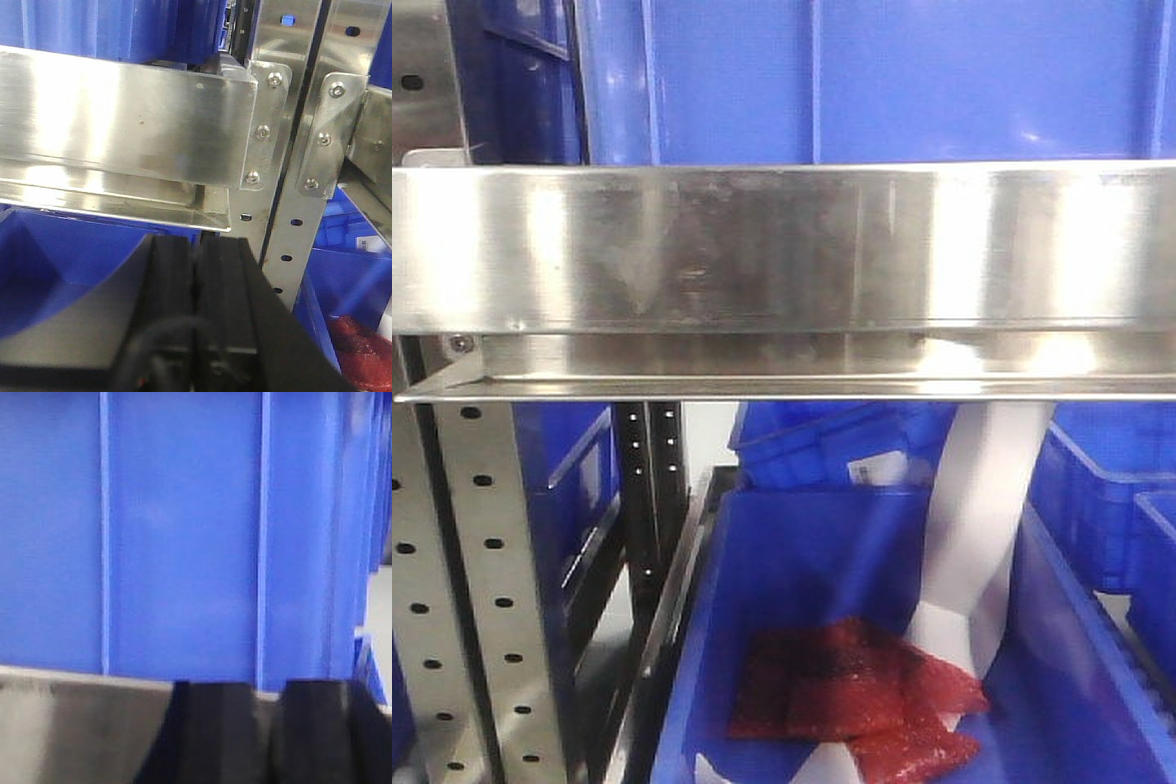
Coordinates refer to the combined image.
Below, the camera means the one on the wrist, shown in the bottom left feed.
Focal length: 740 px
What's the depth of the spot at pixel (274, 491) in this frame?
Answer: 28.2 cm
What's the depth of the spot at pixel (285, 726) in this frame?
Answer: 10.2 cm
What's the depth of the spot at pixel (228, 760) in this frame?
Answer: 9.4 cm
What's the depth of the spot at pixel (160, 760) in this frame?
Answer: 9.7 cm
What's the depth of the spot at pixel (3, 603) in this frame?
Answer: 33.2 cm
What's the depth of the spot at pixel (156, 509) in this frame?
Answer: 29.7 cm
